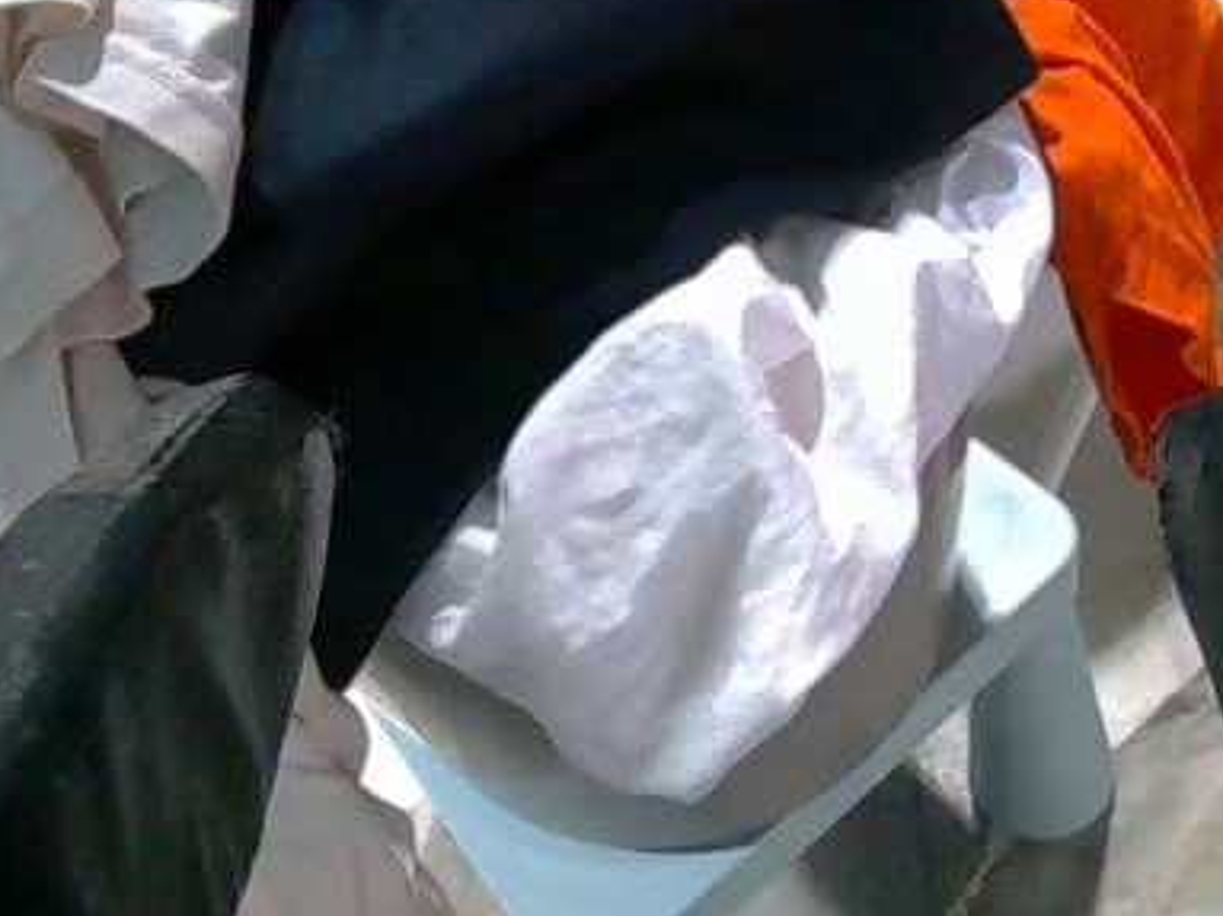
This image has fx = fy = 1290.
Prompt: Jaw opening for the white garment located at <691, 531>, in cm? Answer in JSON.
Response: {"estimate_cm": 6.9}

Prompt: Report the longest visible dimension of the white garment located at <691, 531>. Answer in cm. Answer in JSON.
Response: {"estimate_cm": 16.4}

